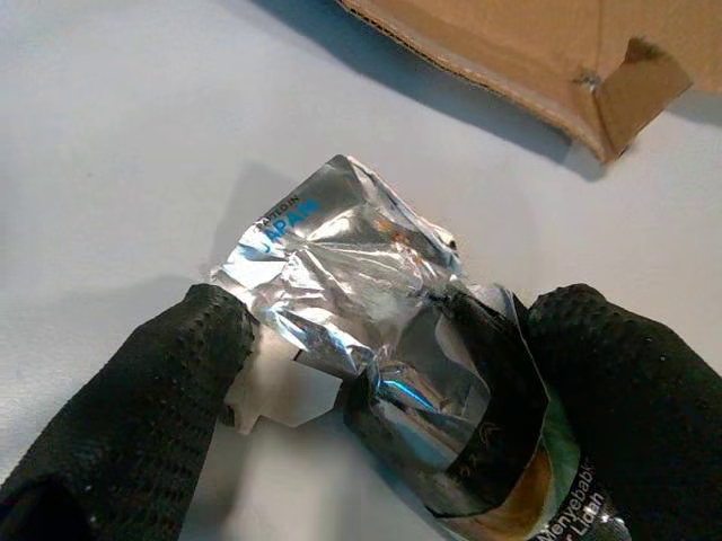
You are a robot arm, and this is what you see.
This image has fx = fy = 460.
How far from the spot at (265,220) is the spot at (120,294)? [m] 0.04 m
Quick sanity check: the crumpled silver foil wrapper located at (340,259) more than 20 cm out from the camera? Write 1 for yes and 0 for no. 0
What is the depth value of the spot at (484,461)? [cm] 8 cm
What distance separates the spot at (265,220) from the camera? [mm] 101 mm
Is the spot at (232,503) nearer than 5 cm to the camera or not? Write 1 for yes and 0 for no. 0
